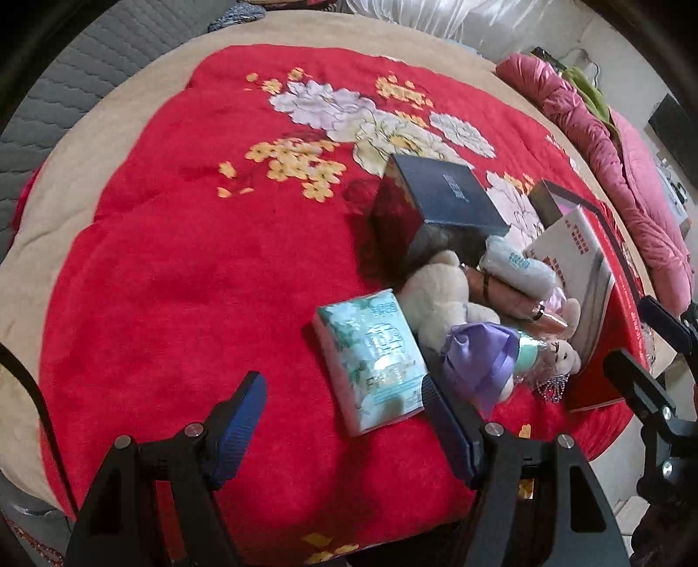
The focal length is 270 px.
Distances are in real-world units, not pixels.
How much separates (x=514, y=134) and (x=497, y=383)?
53.5cm

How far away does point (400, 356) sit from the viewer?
0.145m

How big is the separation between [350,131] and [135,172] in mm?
236

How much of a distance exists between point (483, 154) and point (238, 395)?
15.96 inches

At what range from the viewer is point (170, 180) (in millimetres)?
182

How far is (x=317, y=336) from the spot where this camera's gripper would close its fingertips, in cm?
4.1

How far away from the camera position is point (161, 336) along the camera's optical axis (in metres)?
0.138

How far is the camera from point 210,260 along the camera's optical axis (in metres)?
0.164

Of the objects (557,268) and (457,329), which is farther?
(557,268)

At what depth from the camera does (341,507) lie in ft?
0.401

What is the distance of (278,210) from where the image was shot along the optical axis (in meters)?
0.195

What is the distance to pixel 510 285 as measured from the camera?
0.156m

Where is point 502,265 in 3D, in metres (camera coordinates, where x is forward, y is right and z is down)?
(0.147, 0.098, -0.025)

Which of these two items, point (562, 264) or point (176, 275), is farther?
point (562, 264)

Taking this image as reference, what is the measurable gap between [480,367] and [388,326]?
5.7 centimetres

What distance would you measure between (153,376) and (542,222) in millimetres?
432

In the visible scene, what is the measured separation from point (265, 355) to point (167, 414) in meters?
0.074

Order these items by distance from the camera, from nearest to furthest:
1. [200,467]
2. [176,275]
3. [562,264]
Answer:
[200,467], [176,275], [562,264]

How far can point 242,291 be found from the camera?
0.534 feet

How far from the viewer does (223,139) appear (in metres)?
0.214

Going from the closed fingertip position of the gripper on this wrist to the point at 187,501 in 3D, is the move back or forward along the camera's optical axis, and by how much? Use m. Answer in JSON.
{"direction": "back", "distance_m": 0.087}

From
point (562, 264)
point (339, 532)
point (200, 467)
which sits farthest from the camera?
point (562, 264)

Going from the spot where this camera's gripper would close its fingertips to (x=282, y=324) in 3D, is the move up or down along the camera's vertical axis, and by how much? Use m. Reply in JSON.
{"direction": "up", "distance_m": 0.023}

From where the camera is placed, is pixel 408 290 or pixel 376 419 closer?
pixel 376 419

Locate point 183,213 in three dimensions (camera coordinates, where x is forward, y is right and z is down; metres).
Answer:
(0.173, -0.128, -0.072)

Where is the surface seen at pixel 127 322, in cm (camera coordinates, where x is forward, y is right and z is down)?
(13.2, -14.3, 1.2)

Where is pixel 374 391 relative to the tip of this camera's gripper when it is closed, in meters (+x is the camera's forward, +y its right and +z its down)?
(0.003, 0.015, 0.010)
